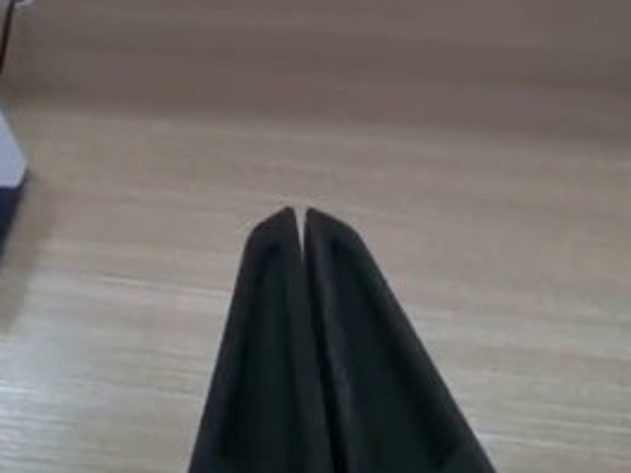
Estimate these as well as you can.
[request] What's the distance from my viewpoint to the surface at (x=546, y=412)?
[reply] about 17.1 inches
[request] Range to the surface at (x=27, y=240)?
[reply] about 18.8 inches
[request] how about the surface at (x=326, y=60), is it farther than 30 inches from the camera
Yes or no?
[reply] no
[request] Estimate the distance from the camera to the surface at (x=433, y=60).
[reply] about 22.9 inches
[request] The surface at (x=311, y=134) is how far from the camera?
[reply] about 21.1 inches
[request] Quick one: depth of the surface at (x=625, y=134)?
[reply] about 21.7 inches
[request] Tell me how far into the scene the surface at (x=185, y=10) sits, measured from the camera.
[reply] about 23.7 inches
